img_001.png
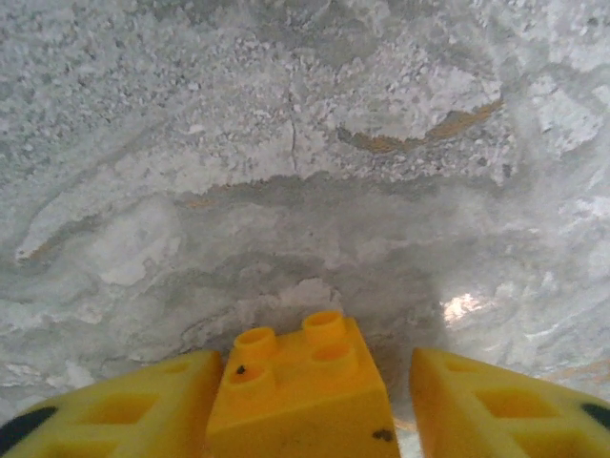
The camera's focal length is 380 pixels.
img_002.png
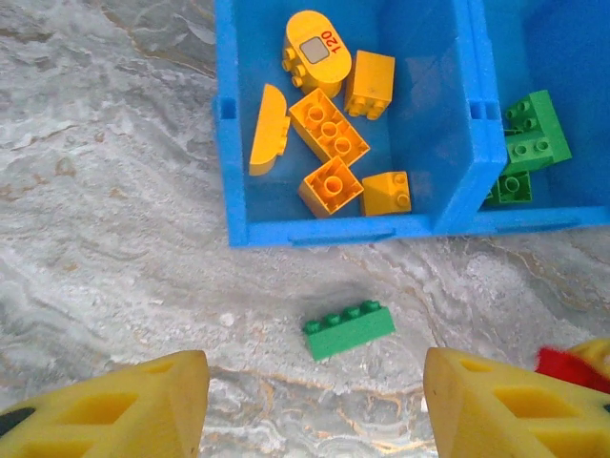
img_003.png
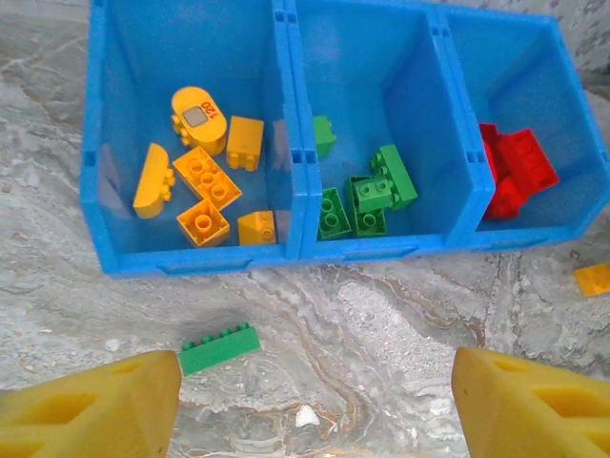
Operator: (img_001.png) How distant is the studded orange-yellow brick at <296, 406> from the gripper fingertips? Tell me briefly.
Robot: Approximately 3.0 cm.
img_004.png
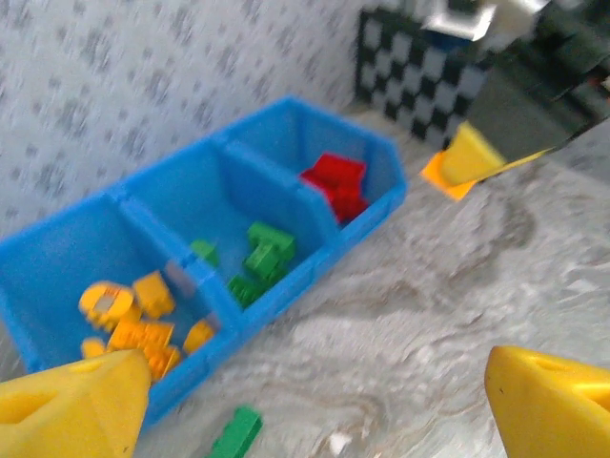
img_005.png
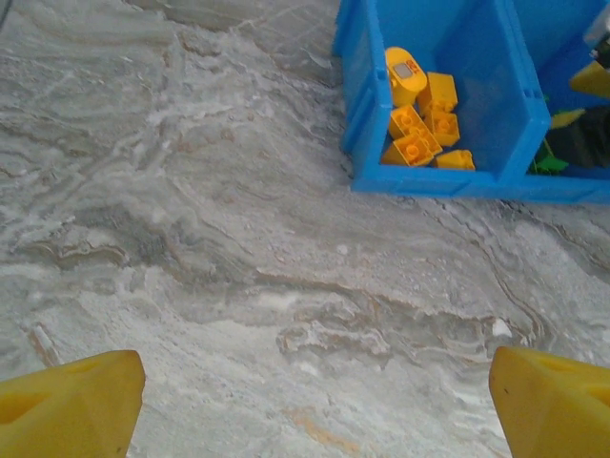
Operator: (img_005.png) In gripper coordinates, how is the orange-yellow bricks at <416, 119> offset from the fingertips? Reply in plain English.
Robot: To get to the orange-yellow bricks at <416, 119>: 11.4 cm right, 0.3 cm up and 36.0 cm forward.
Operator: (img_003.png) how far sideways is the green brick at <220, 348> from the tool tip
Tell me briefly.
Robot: Should be 7.6 cm left.
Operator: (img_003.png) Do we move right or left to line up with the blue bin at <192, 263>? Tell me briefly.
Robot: The blue bin at <192, 263>? left.
